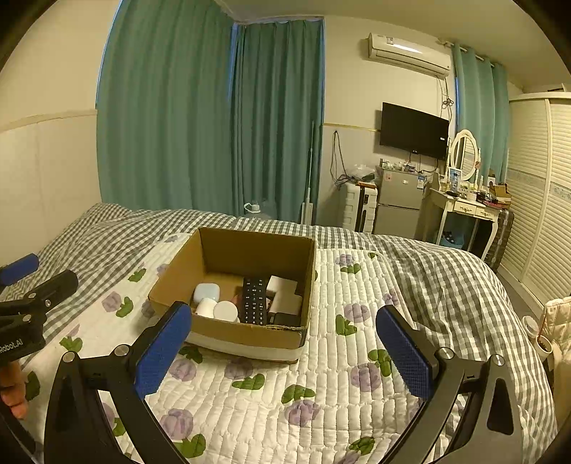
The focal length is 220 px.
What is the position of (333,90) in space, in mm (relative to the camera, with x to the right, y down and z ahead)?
(464, -1382, 1812)

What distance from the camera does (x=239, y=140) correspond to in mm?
2127

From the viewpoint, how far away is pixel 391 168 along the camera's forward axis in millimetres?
1661

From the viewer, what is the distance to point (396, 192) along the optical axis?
164.3 centimetres

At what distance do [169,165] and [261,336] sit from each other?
4.513 ft

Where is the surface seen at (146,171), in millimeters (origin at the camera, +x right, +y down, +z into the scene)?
(-828, -369, 1097)

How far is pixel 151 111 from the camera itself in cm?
101.4

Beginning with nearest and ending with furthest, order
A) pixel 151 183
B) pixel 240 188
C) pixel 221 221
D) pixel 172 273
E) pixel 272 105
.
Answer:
pixel 172 273
pixel 221 221
pixel 151 183
pixel 272 105
pixel 240 188

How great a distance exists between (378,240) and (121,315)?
627 mm

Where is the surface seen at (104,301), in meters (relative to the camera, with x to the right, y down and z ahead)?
(-0.317, 0.117, 0.276)

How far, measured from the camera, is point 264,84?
192.2cm

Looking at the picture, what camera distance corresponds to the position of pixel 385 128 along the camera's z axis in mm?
1756

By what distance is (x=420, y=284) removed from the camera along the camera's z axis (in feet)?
1.115

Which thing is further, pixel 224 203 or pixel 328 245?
pixel 224 203

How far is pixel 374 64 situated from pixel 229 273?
2.312 m

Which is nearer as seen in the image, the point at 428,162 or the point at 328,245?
the point at 328,245

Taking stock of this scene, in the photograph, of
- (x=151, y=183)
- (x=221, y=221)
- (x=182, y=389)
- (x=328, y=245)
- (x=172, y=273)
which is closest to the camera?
(x=182, y=389)

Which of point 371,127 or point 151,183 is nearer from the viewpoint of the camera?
point 151,183

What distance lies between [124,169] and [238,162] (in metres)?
1.398

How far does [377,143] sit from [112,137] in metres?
2.083

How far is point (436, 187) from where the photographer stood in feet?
5.609

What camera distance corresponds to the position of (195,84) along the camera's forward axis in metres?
1.317

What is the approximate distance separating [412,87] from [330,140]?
3.517ft
